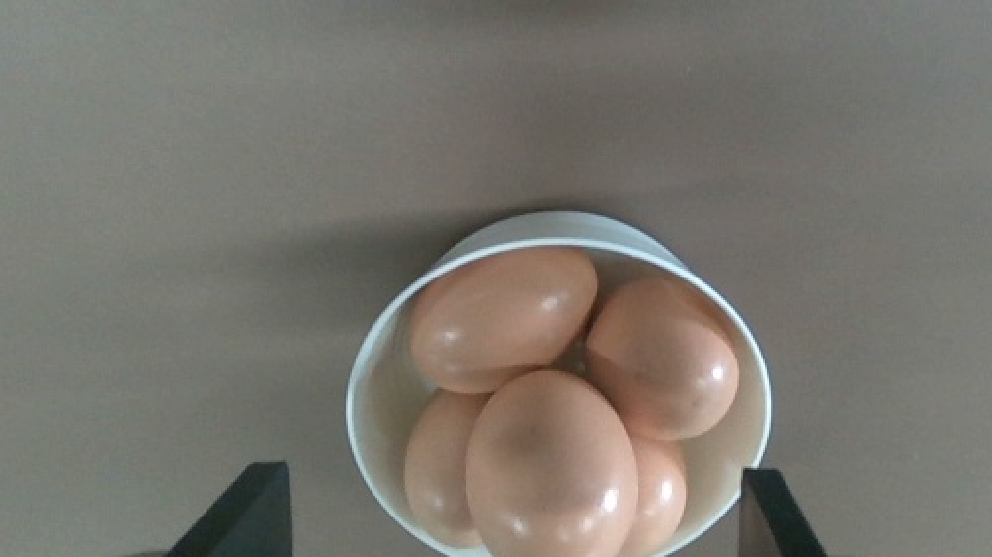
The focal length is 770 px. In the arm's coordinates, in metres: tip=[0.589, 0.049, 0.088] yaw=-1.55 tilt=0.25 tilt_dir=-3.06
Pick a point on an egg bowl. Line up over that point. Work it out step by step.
Egg bowl: pixel (386, 394)
Spot straight below the gripper: (528, 380)
Offset right in the image: about -0.044 m
Offset up in the image: about -0.020 m
Image right, in the arm's axes = (cos(yaw), sin(yaw)) = (cos(-1.55), sin(-1.55)) = (0.021, -1.000)
Image up, in the arm's axes = (-sin(yaw), cos(yaw)) = (1.000, 0.021)
Move = offset right * image right + offset up * image up = -0.044 * (0.021, -1.000) + (-0.020) * (1.000, 0.021) = (-0.021, 0.044) m
New position = tip + move = (0.589, 0.049) + (-0.021, 0.044) = (0.568, 0.093) m
Length of the move = sqrt((-0.021)^2 + 0.044^2) = 0.049 m
Lined up before moving (within 0.02 m)? 0.049 >= 0.02, so no
